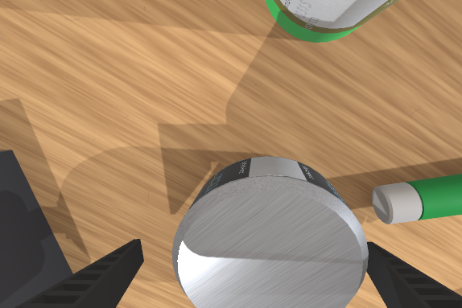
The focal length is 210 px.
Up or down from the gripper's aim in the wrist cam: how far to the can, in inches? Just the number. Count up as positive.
0.5
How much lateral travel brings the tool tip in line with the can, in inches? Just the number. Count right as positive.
0.3
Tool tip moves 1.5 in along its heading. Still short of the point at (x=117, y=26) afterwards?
No.
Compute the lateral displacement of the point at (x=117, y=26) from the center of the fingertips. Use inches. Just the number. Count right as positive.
-2.3
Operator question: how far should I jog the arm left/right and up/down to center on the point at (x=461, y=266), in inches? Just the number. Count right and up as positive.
(4.9, -1.0)
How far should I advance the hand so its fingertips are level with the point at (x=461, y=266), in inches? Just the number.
0.7
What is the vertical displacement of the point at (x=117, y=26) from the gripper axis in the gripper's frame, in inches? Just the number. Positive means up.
4.0
